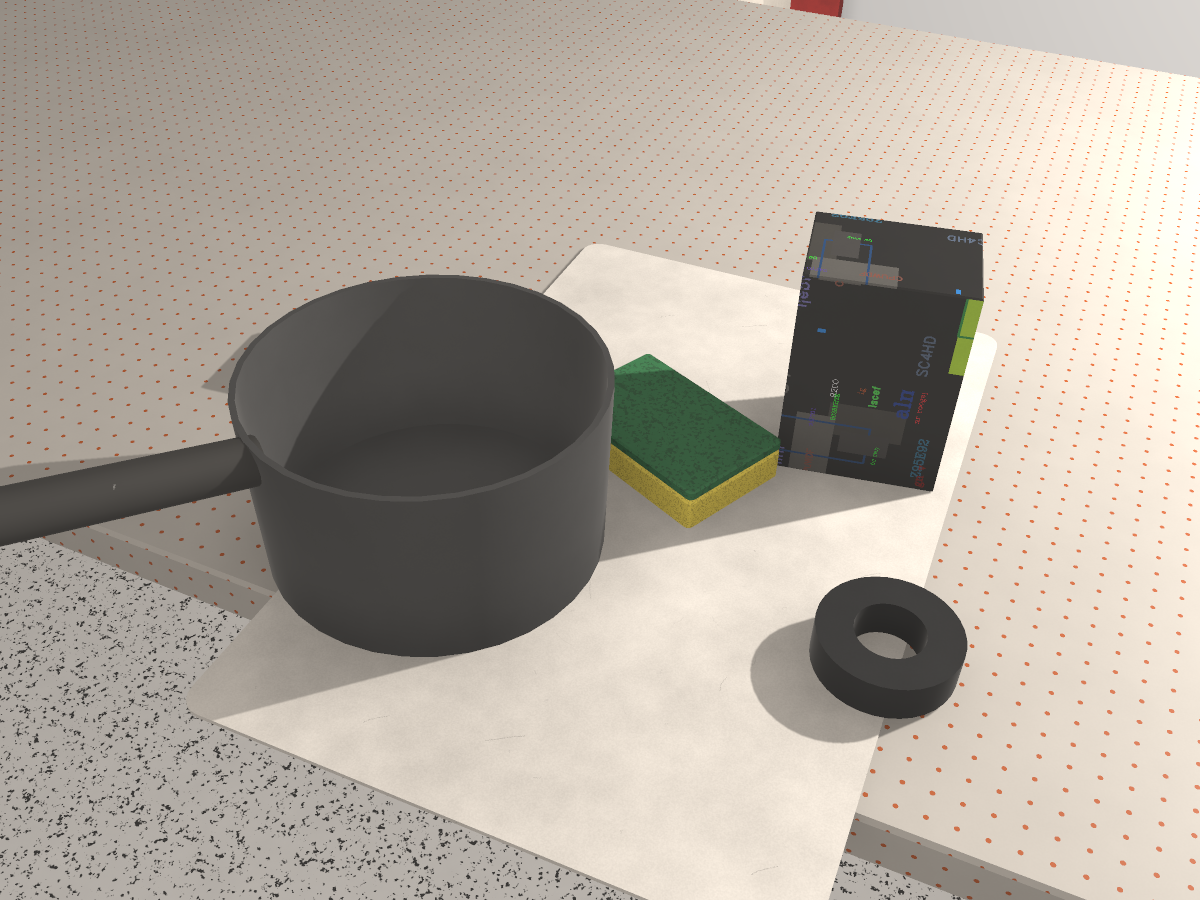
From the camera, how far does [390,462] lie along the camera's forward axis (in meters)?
0.616

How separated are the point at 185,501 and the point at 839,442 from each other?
0.321 metres

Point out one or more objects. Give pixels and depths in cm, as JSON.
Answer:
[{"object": "sponge", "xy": [684, 443], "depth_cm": 59.9}]

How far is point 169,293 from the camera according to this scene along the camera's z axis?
75.0cm

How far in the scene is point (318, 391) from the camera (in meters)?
0.592

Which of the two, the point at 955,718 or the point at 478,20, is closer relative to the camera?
the point at 955,718

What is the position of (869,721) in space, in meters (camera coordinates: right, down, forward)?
(0.114, 0.115, 0.498)

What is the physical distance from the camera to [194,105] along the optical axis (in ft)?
3.190

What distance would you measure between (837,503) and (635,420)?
11.3cm

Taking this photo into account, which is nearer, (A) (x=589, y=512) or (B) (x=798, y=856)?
(B) (x=798, y=856)

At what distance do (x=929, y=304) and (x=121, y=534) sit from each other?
0.406 meters

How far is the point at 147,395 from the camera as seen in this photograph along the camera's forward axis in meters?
0.667

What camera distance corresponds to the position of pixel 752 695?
508 millimetres

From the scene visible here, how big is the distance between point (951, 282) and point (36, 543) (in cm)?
152.1

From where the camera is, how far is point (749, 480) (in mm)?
601

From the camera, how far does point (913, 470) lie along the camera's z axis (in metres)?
0.607

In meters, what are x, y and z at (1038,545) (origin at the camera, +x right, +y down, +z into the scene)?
(0.219, 0.048, 0.587)

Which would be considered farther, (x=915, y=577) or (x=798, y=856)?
(x=915, y=577)
